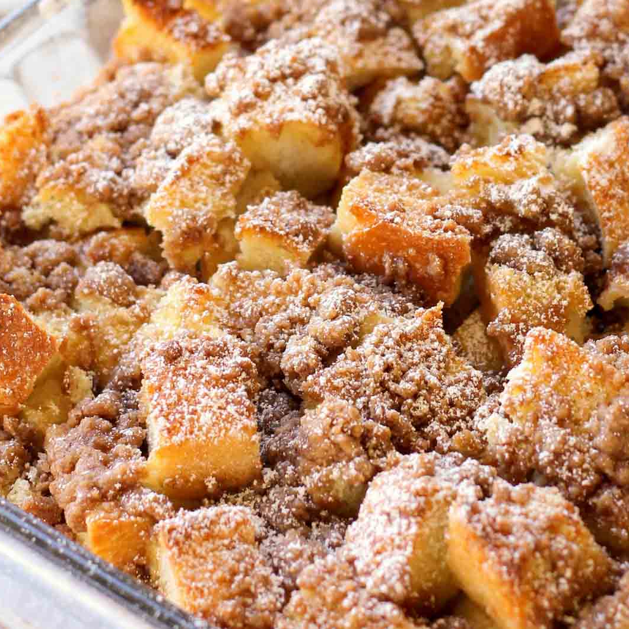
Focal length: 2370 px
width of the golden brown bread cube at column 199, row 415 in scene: 2.3 centimeters
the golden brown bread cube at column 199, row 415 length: 3.4 centimeters
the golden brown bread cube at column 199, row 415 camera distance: 49.2 centimeters
